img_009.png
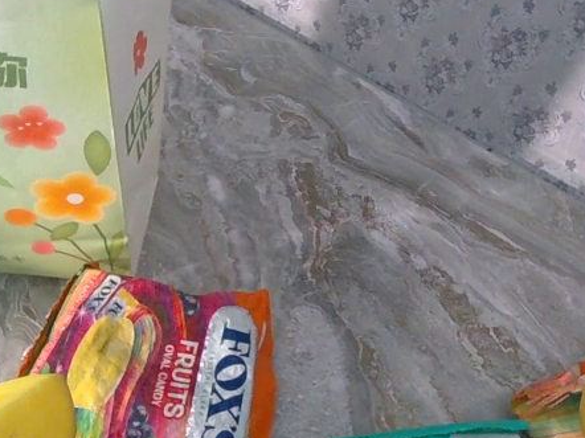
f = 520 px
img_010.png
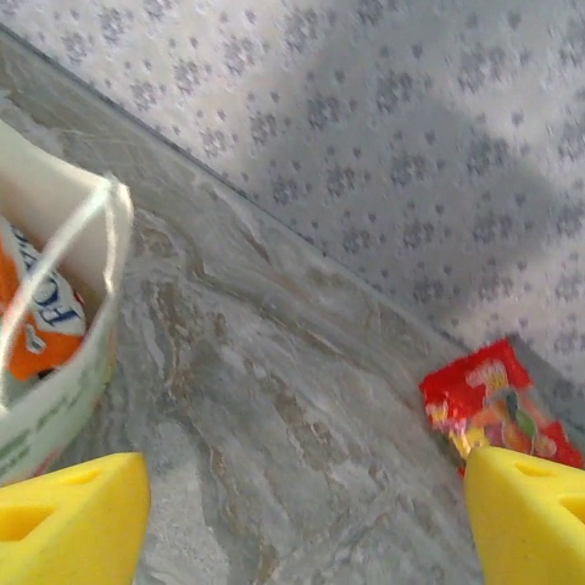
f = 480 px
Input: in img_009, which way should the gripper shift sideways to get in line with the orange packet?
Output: right
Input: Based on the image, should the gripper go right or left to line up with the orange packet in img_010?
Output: left
